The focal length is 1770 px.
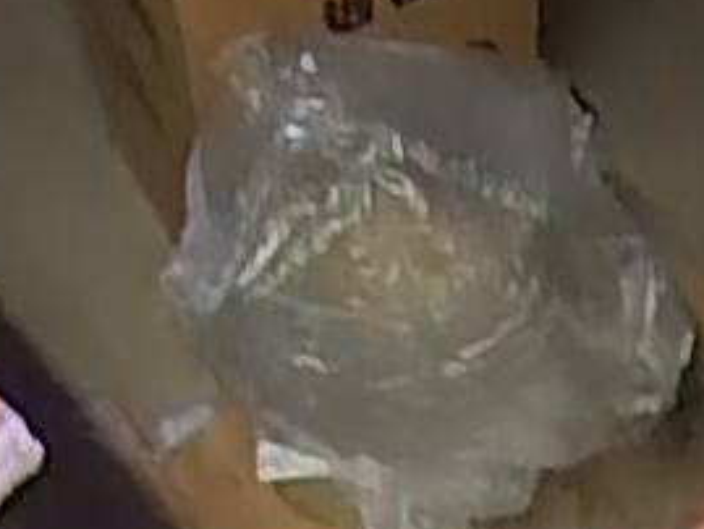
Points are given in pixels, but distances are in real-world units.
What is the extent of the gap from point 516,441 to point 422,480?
6.3cm

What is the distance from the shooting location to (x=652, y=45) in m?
1.49

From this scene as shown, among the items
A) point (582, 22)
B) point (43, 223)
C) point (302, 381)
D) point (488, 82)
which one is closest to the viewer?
point (302, 381)

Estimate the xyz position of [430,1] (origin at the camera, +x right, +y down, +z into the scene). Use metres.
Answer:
(0.050, -0.166, 1.117)

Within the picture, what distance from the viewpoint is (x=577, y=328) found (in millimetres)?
930

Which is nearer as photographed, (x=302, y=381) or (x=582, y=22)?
(x=302, y=381)

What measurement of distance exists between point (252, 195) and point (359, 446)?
164 mm

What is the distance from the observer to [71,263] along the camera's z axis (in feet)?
4.50

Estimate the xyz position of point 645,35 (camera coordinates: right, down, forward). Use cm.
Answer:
(24.6, -19.2, 147.6)

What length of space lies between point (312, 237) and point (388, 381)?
88mm

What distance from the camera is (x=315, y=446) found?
3.319 ft

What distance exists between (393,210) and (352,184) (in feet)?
0.08

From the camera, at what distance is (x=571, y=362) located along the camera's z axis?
0.94 m

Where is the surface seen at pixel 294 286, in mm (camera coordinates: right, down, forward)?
(-29, 11, 893)

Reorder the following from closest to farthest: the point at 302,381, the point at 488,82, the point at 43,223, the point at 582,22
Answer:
the point at 302,381
the point at 488,82
the point at 43,223
the point at 582,22

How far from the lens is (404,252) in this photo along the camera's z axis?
34.76 inches

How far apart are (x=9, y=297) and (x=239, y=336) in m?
0.52

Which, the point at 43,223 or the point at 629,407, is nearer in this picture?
the point at 629,407

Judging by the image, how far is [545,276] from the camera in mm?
914

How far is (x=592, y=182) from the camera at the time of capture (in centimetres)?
106.7

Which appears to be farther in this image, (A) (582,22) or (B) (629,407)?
(A) (582,22)

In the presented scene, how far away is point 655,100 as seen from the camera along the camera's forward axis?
5.096 feet

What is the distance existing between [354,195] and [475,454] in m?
0.19
